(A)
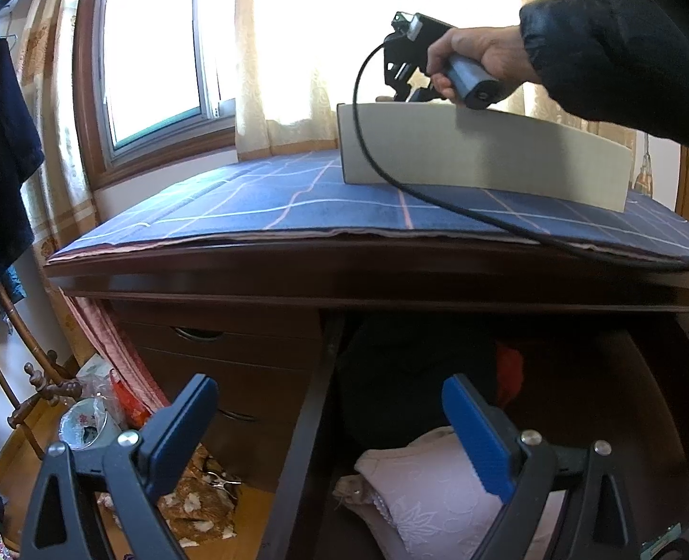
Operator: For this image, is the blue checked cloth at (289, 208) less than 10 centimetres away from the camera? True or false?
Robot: false
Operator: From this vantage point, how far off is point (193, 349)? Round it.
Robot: Point (193, 349) sits about 30 centimetres away.
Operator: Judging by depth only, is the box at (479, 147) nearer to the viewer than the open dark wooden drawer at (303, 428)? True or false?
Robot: false
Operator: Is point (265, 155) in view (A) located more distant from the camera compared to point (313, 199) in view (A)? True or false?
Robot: true
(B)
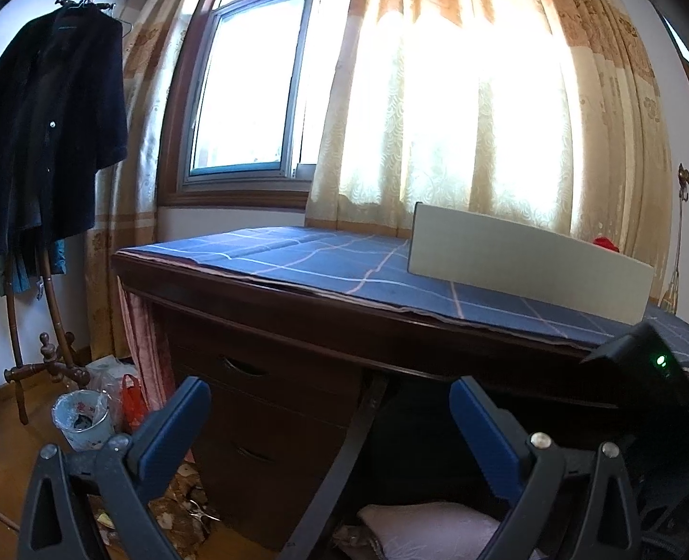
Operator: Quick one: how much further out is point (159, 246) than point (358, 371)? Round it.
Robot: 9 centimetres, approximately.
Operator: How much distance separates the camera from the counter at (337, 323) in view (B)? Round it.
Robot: Its depth is about 22 centimetres.
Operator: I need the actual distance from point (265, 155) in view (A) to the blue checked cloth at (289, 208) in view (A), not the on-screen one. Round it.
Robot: About 58 centimetres apart.
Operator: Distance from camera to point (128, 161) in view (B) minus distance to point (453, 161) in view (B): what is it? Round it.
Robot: By about 24 centimetres.
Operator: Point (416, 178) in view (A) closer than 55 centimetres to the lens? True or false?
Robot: true
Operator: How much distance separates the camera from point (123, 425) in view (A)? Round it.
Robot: Depth: 67 centimetres.
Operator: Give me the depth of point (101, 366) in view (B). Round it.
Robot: About 86 centimetres from the camera.
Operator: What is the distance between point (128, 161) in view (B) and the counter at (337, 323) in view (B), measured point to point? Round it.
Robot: Just about 126 centimetres.
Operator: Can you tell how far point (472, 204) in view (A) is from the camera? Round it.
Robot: I'd say 21 centimetres.
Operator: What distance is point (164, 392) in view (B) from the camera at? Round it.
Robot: Approximately 42 centimetres.
